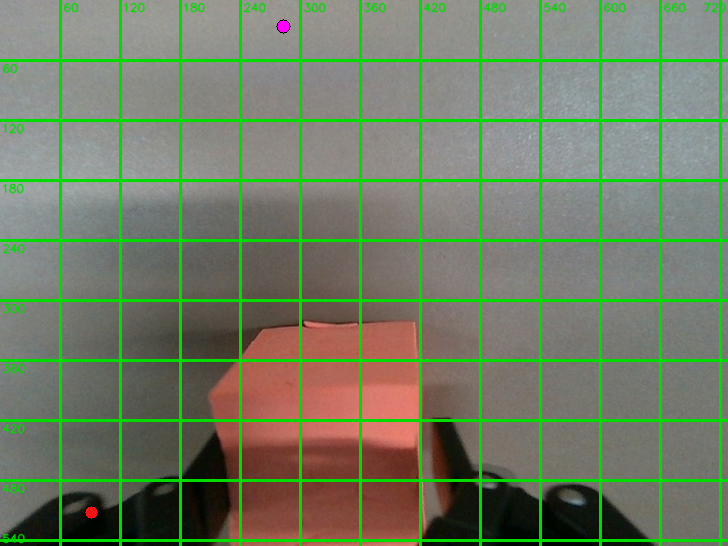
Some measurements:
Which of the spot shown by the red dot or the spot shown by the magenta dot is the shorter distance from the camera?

The spot shown by the red dot.

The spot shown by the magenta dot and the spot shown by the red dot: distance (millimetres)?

154 mm.

